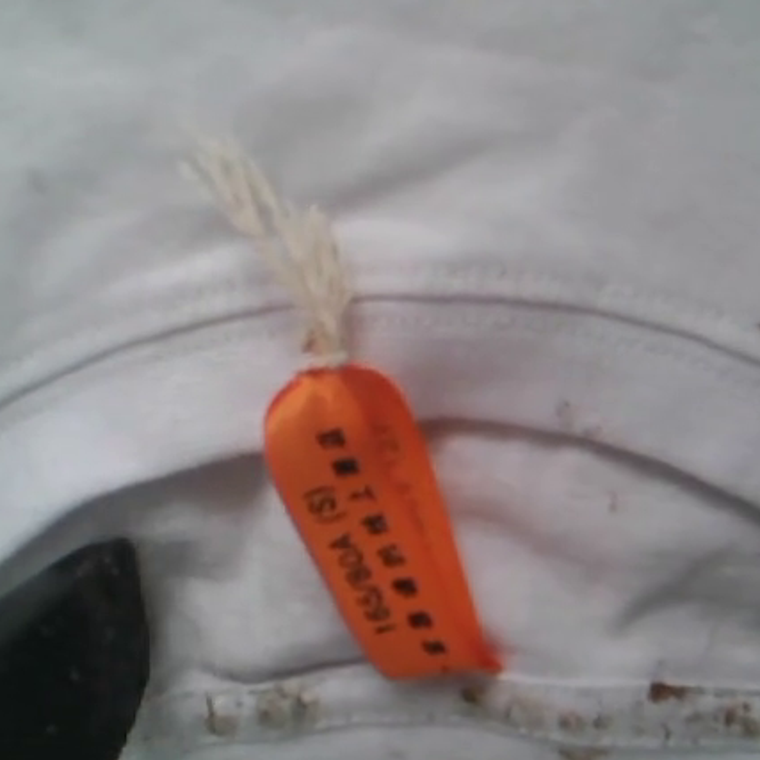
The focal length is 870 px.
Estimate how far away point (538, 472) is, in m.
0.120
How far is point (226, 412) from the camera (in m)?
0.119
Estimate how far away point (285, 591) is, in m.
0.127
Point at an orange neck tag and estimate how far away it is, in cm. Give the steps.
Pixel: (346, 451)
Edges: (245, 155), (421, 676)
Apparent span = sqrt((421 - 245)**2 + (676 - 155)**2) = 550 px
Physical span ~ 7.1 cm
Depth = focal length * physical span / apparent span = 870 * 7.1 / 550 = 11.2 cm
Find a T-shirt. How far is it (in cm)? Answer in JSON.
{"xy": [695, 246], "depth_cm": 11.1}
